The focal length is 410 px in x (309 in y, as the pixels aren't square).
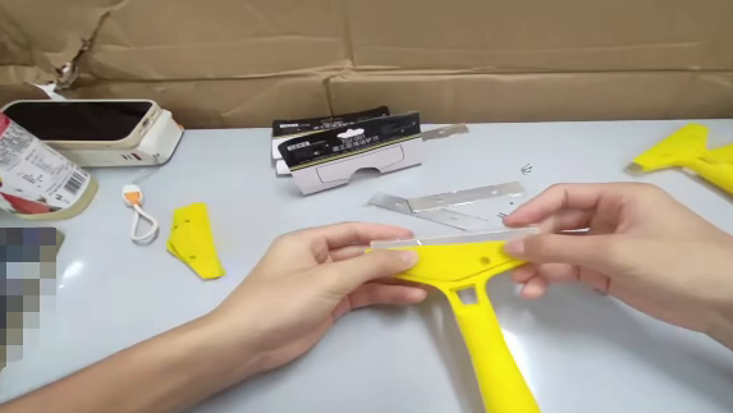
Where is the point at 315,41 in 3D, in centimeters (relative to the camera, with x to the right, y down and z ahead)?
(-4.1, -18.4, 37.7)

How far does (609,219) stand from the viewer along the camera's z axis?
216 mm

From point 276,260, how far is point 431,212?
0.14 m

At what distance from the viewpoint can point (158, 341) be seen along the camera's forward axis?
203 millimetres

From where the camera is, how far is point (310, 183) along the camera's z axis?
13.47 inches

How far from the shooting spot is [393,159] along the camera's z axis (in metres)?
0.35

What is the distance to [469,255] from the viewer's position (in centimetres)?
23.5

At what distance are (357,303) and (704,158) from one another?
326mm

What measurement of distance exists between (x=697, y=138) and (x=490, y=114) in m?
0.18

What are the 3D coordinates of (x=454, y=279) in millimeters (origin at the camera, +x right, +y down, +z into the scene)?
(51, 57, 230)

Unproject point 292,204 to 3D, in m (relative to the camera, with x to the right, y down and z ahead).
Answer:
(-0.061, -0.001, 0.356)

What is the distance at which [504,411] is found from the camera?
194mm

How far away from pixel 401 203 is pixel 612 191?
161 mm

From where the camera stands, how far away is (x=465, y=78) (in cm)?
38.7

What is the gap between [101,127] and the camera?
1.541ft

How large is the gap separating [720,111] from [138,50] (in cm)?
54.7

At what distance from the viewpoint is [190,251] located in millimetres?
326
